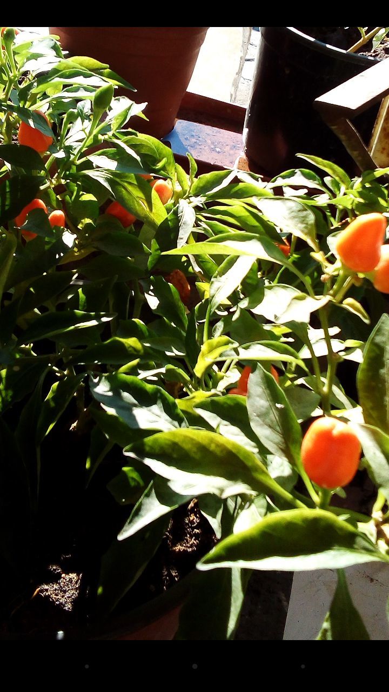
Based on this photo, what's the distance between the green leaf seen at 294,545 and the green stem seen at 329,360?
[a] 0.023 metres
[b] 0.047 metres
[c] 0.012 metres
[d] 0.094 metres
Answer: [d]
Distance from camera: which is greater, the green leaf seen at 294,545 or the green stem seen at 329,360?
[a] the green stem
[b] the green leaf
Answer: [a]
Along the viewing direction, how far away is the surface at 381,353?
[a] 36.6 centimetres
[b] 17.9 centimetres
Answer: [a]
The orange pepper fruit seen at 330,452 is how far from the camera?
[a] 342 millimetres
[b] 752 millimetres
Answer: [a]
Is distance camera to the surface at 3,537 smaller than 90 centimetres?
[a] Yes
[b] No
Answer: [a]
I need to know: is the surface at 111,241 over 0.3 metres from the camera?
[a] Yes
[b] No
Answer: [a]
